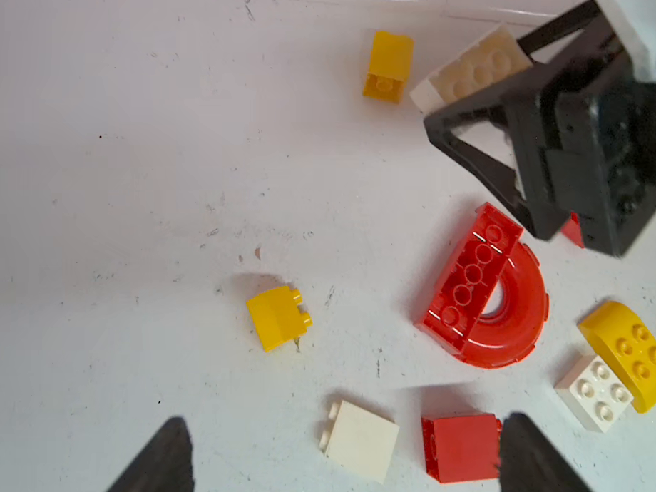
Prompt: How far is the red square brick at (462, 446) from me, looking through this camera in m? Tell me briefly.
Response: Close to 0.278 m.

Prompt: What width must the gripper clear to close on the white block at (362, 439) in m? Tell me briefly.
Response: Around 0.044 m, I'd say.

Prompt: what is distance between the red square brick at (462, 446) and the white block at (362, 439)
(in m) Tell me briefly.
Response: The distance is about 0.058 m.

